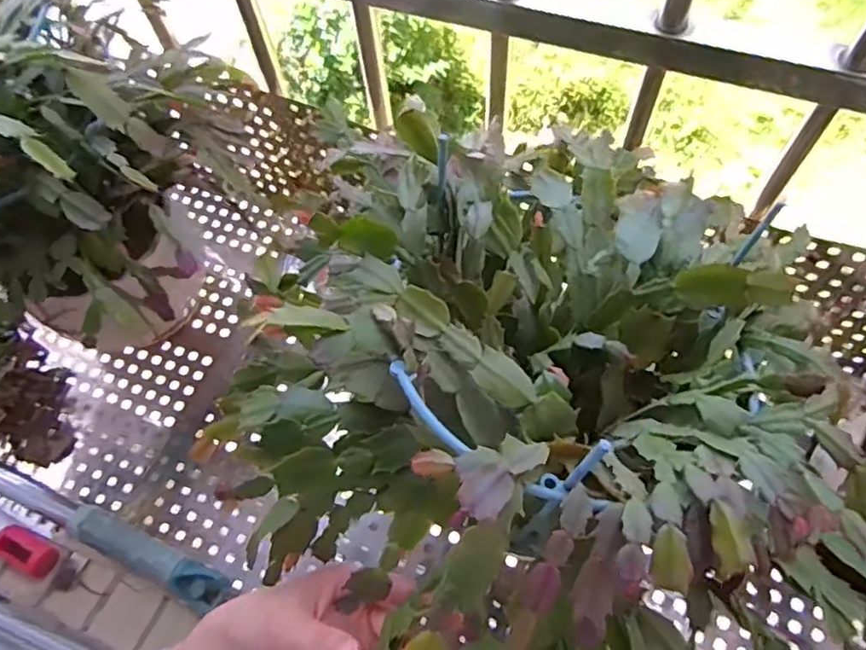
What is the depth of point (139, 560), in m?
0.516
